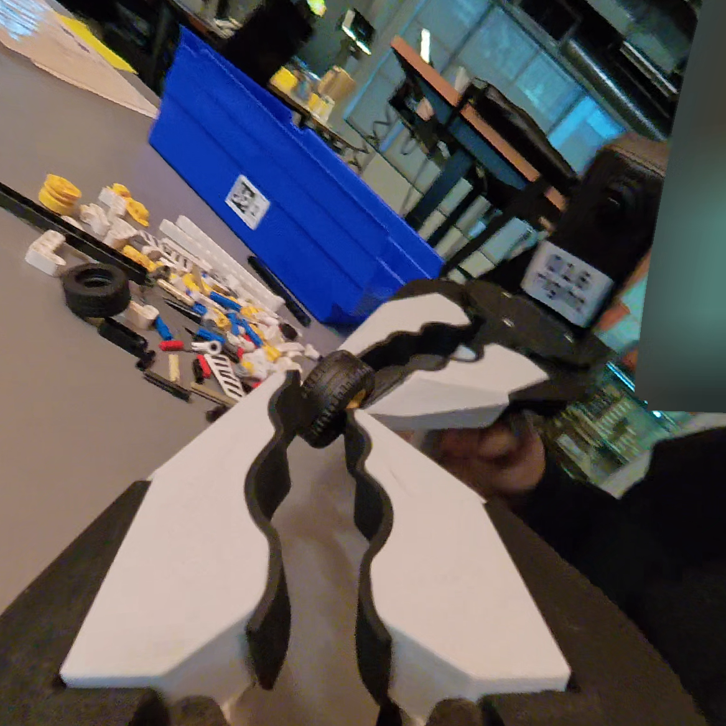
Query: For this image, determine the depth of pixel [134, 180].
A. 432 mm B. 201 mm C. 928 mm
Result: A
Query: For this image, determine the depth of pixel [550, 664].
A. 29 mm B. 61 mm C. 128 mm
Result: B
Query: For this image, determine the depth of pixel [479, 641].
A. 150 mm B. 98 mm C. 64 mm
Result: C
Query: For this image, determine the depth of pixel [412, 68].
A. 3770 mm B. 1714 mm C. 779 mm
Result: B
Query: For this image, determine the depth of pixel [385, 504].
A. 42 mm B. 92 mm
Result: B
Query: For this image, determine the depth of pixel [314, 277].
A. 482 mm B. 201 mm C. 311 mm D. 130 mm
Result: A
